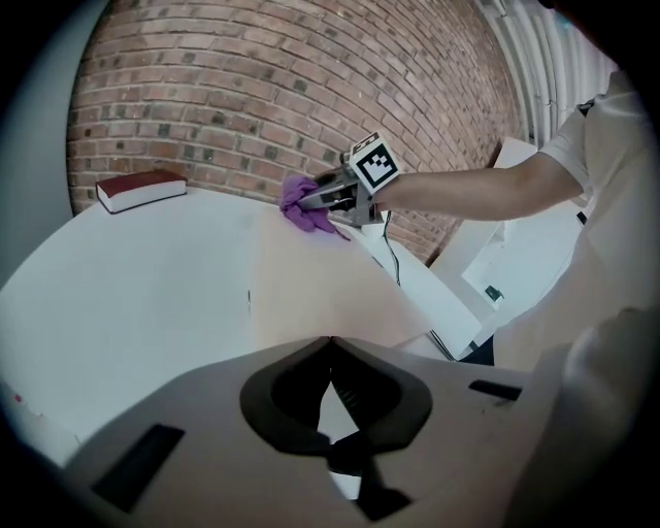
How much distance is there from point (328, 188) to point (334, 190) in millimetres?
14

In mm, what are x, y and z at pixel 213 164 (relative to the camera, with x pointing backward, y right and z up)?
(-384, -376, 314)

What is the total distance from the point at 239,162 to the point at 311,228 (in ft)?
1.283

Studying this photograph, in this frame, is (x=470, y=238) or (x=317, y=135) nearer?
(x=317, y=135)

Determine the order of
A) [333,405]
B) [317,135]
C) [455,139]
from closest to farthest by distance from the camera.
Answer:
[333,405] < [317,135] < [455,139]

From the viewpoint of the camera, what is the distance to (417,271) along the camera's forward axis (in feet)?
2.008

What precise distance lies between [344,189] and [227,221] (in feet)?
0.916

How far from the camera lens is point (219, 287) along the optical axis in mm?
185

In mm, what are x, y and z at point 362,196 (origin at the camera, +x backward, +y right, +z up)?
(-244, 52, 108)

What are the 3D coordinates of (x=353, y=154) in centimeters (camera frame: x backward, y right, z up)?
(-22.2, 3.6, 17.4)

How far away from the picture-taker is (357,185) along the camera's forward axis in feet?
0.761

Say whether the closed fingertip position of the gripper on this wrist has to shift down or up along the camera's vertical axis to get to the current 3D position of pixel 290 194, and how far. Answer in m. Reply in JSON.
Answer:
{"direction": "up", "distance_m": 0.171}

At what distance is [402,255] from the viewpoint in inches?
28.44

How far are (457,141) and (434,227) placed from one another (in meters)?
0.601

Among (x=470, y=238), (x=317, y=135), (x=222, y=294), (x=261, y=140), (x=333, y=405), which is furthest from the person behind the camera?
(x=470, y=238)

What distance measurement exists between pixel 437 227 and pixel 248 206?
123.1cm

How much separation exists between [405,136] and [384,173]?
578mm

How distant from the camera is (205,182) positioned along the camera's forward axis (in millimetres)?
404

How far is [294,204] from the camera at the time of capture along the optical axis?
265 millimetres

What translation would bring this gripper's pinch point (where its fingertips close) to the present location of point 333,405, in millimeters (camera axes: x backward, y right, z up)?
(-20, -5, -98)

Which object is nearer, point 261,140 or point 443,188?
point 443,188

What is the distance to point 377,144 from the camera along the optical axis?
0.622 ft

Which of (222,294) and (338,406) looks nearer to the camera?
(338,406)

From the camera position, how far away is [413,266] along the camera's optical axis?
64.8 cm

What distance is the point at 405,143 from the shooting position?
56.1 centimetres

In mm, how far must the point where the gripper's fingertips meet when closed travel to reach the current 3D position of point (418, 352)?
222

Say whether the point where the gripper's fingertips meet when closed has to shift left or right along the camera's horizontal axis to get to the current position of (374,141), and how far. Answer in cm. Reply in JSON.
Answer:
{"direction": "right", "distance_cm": 5.6}
